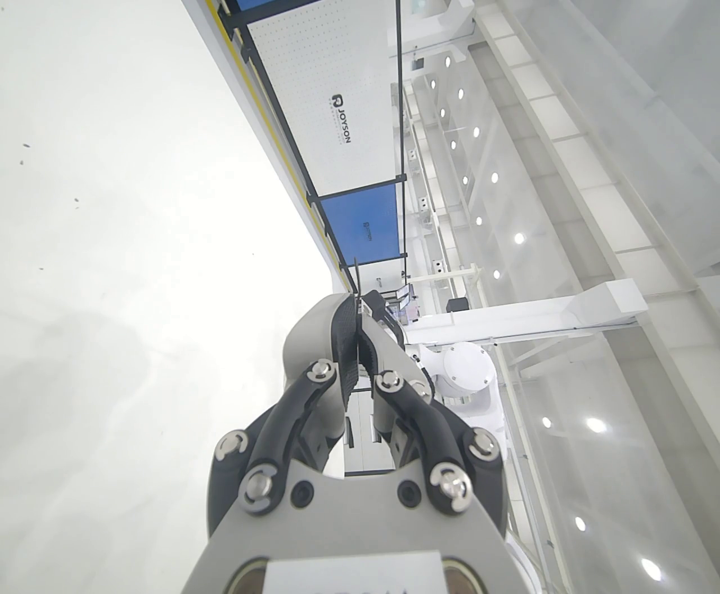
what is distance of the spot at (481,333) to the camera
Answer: I'd say 3833 mm.
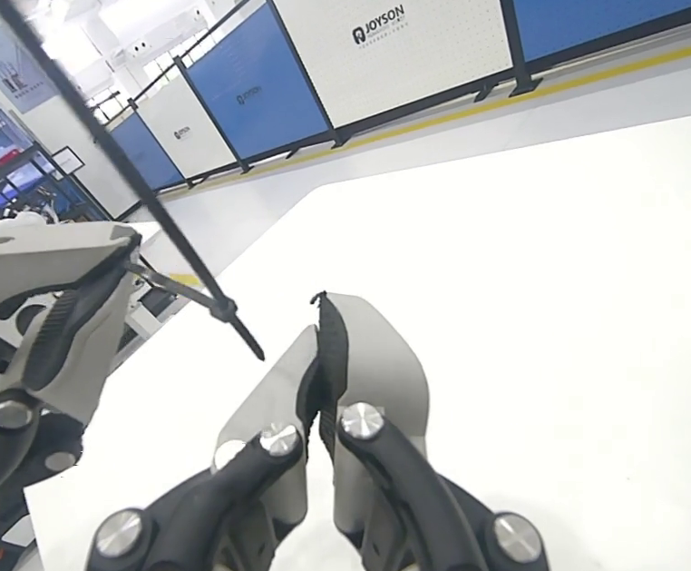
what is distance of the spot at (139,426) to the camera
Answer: I'd say 389 mm.
